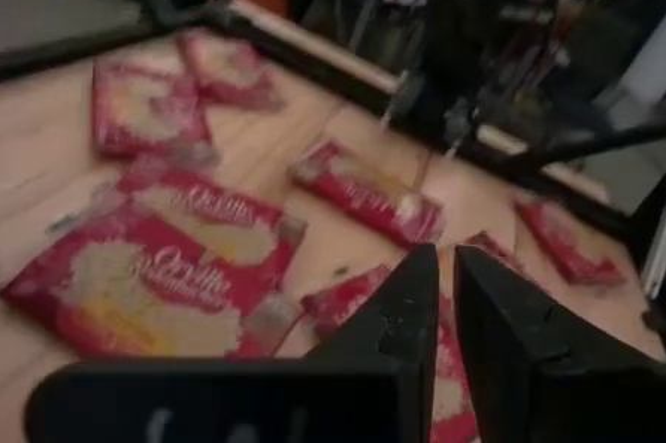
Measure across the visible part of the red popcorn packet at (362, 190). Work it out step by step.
Actual span ≈ 17.6 cm
Endpoints: (303, 155), (438, 236)
Span in pixels = √((438 - 303)² + (236 - 155)²) = 157 px
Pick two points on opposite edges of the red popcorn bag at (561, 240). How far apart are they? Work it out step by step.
Actual span ≈ 16.4 cm
Endpoints: (521, 198), (602, 284)
Span in pixels = √((602 - 521)² + (284 - 198)²) = 118 px
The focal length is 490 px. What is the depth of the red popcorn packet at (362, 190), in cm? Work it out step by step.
Distance = focal length · actual span / span in pixels = 490 · 17.6 / 157 = 54.9 cm
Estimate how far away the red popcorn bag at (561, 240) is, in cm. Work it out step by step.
Distance = focal length · actual span / span in pixels = 490 · 16.4 / 118 = 68.1 cm
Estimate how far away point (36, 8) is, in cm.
248.8
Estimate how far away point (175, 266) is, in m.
0.336
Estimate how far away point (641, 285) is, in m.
0.680
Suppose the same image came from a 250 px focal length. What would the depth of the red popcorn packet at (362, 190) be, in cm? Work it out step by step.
Distance = focal length · actual span / span in pixels = 250 · 17.6 / 157 = 28.0 cm
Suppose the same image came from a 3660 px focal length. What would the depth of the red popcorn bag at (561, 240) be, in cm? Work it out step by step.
Distance = focal length · actual span / span in pixels = 3660 · 16.4 / 118 = 508.7 cm
